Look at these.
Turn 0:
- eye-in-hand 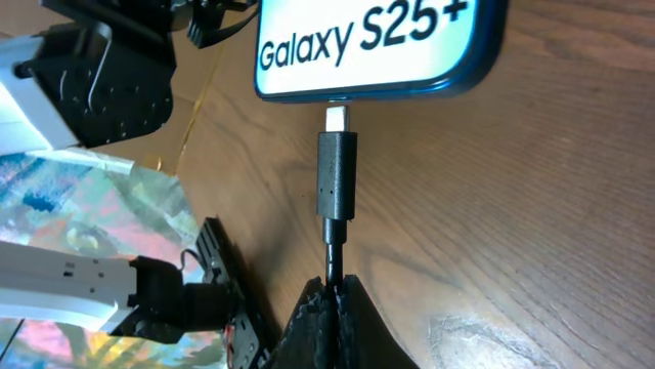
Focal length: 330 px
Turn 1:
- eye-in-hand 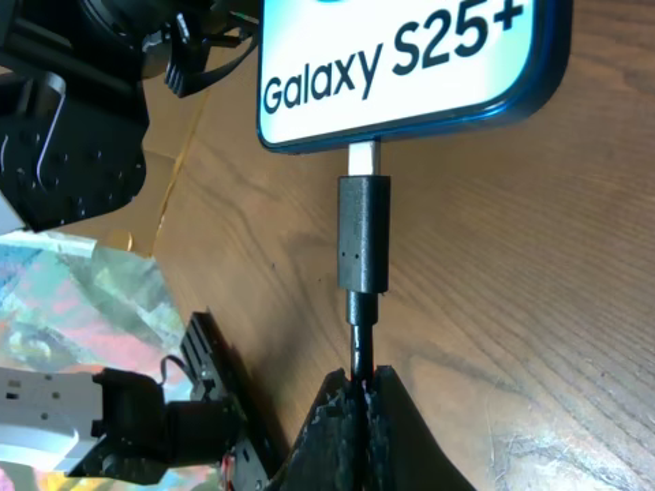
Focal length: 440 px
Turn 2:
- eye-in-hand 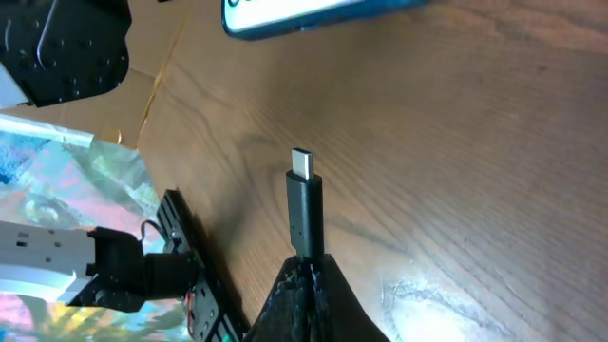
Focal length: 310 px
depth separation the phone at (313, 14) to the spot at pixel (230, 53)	474 millimeters
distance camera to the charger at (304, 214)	90 millimeters
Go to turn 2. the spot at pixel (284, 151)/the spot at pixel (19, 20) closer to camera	the spot at pixel (19, 20)
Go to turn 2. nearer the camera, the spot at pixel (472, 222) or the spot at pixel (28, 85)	the spot at pixel (28, 85)
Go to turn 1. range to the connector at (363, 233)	88 millimeters
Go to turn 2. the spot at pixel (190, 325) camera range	411 millimeters
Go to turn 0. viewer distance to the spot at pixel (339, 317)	75 millimeters
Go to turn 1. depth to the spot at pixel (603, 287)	227 millimeters
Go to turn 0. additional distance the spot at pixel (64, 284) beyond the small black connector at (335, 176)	233 millimeters
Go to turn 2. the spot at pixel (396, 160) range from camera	273 millimeters
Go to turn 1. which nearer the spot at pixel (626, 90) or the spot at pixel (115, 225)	the spot at pixel (626, 90)
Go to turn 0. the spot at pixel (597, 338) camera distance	186 millimeters
